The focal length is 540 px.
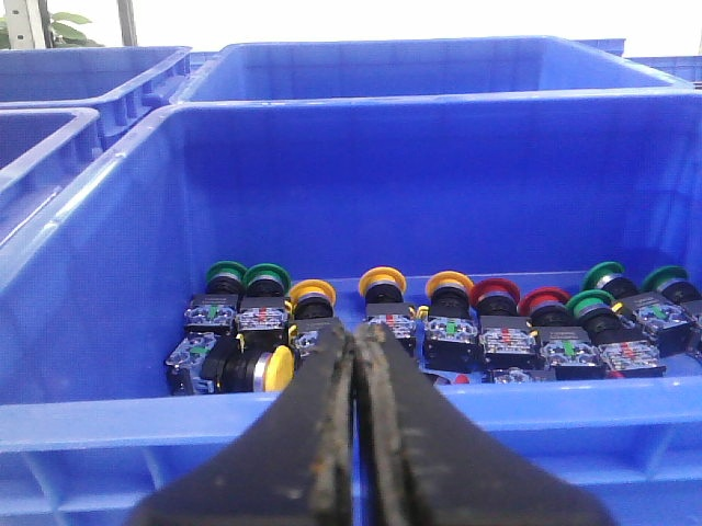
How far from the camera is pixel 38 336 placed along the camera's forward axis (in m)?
0.215

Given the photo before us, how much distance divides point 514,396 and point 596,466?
0.042m

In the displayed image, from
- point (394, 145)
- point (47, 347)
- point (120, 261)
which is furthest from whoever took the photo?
point (394, 145)

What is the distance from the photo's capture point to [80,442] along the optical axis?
0.138 metres

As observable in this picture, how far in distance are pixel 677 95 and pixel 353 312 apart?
0.976 feet

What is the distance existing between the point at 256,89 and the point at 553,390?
615 mm

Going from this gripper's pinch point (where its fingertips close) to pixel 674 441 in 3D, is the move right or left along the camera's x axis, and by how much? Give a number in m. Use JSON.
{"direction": "right", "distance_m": 0.100}

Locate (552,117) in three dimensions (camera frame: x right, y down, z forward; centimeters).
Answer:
(15.3, -9.4, 41.5)

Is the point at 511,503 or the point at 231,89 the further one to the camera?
the point at 231,89

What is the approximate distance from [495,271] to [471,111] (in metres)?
0.145

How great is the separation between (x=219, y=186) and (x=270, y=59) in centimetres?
31.6

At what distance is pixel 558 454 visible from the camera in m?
0.164

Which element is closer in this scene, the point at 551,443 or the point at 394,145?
the point at 551,443

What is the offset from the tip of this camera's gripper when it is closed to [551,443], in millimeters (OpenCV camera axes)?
(59, 26, 44)

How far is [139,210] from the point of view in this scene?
323mm

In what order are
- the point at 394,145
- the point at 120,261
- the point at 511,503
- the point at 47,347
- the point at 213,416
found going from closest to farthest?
the point at 511,503
the point at 213,416
the point at 47,347
the point at 120,261
the point at 394,145

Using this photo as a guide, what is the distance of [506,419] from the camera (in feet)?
0.475

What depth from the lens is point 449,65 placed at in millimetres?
687

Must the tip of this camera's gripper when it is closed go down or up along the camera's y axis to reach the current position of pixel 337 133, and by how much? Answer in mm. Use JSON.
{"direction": "up", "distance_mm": 115}

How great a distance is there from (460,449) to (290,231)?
385 mm

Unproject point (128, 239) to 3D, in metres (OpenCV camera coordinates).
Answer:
(-0.125, -0.001, 0.304)

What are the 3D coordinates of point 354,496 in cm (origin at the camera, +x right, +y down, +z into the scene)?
(0.1, 7.9, 16.8)

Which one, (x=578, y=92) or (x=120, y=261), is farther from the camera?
(x=578, y=92)

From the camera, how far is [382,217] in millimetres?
444

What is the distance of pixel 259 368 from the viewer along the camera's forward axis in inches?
13.22

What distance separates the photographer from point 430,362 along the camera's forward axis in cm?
36.6

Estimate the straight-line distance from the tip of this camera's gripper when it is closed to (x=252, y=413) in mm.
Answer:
41
